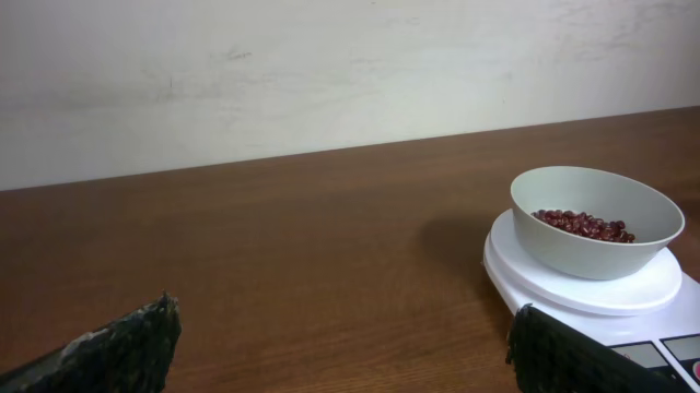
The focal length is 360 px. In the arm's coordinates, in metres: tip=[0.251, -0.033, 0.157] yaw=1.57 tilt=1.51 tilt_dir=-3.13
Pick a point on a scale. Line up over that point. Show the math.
Scale: at (636, 311)
Going straight down, the gripper lands: below the picture
Error right in the picture ~ 0.199 m
Error up in the picture ~ 0.116 m
Picture right, in the arm's axes = (cos(yaw), sin(yaw)) = (cos(1.57), sin(1.57)) = (0.001, 1.000)
Picture up, in the arm's axes = (-sin(yaw), cos(yaw)) = (-1.000, 0.001)
Move = error right * picture right + error up * picture up = 0.199 * (0.001, 1.000) + 0.116 * (-1.000, 0.001) = (-0.116, 0.199) m
New position = tip + move = (0.251, -0.033) + (-0.116, 0.199) = (0.135, 0.166) m
Length of the move = sqrt((-0.116)**2 + 0.199**2) = 0.230 m
Already lined up (within 0.02 m)? 0.230 >= 0.02, so no
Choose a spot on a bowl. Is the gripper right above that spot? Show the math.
Bowl: at (598, 192)
Going straight down, the gripper lands: below the picture
Error right in the picture ~ 0.224 m
Error up in the picture ~ 0.221 m
Picture right, in the arm's axes = (cos(yaw), sin(yaw)) = (cos(1.57), sin(1.57)) = (0.001, 1.000)
Picture up, in the arm's axes = (-sin(yaw), cos(yaw)) = (-1.000, 0.001)
Move = error right * picture right + error up * picture up = 0.224 * (0.001, 1.000) + 0.221 * (-1.000, 0.001) = (-0.221, 0.224) m
New position = tip + move = (0.251, -0.033) + (-0.221, 0.224) = (0.030, 0.191) m
Length of the move = sqrt((-0.221)**2 + 0.224**2) = 0.315 m
Lined up (within 0.02 m)? 0.315 >= 0.02, so no
